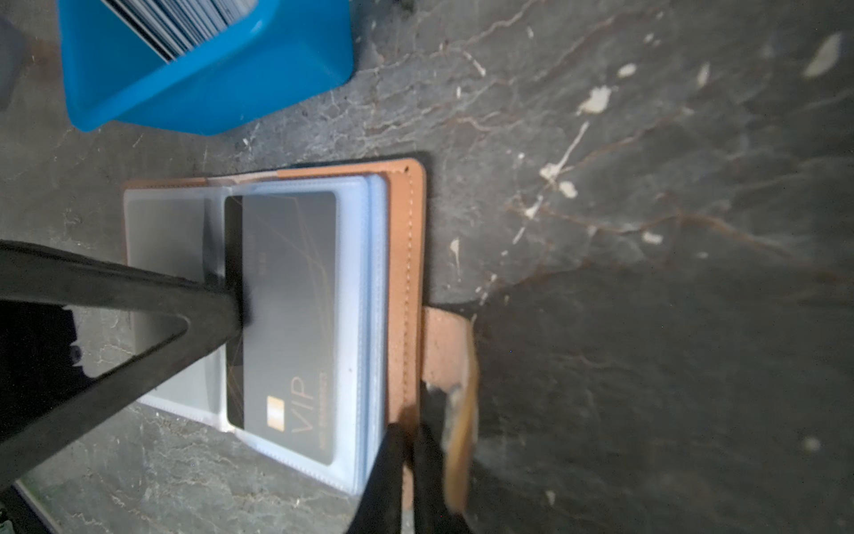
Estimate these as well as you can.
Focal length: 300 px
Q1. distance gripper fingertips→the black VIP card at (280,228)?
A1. 78 mm.

